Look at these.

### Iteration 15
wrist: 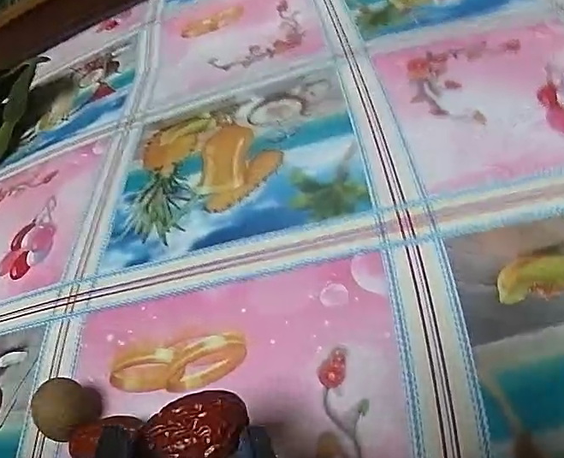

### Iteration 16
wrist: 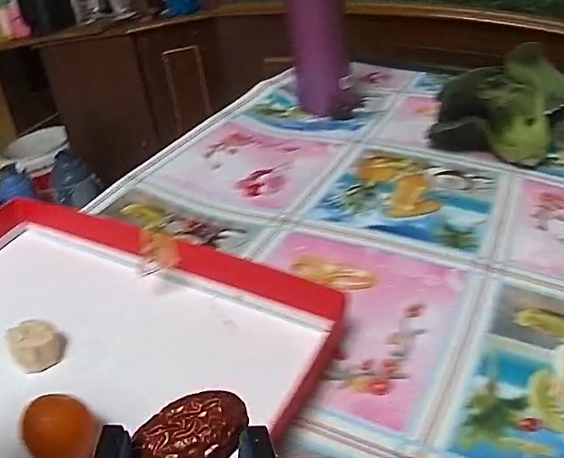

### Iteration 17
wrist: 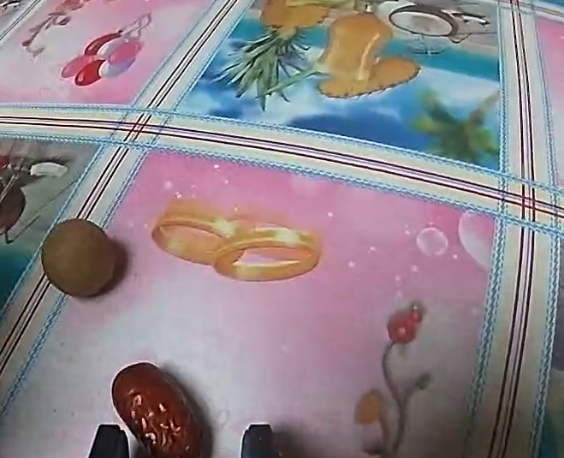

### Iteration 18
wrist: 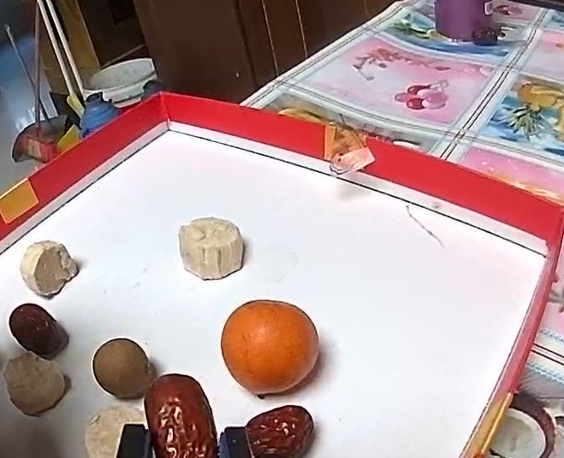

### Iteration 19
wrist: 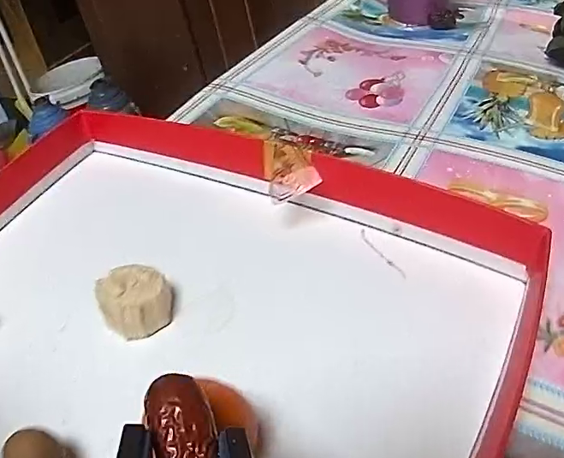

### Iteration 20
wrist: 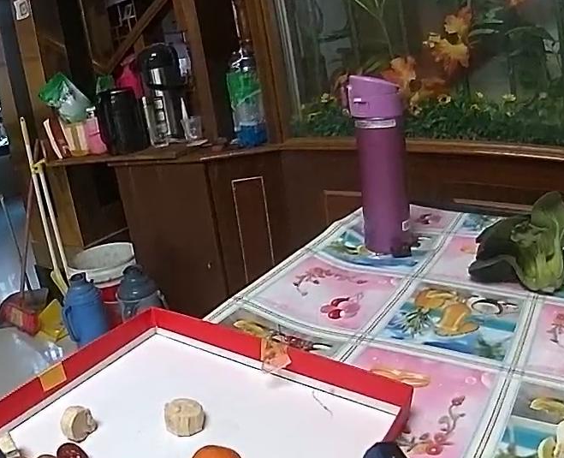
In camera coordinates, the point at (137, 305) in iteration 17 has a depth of 15 cm.
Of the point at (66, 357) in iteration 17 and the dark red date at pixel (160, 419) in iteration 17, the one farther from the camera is the point at (66, 357) in iteration 17.
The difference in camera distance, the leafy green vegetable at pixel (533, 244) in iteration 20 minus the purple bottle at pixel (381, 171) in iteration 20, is -13 cm.
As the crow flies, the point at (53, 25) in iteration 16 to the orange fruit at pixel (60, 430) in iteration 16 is 161 cm.
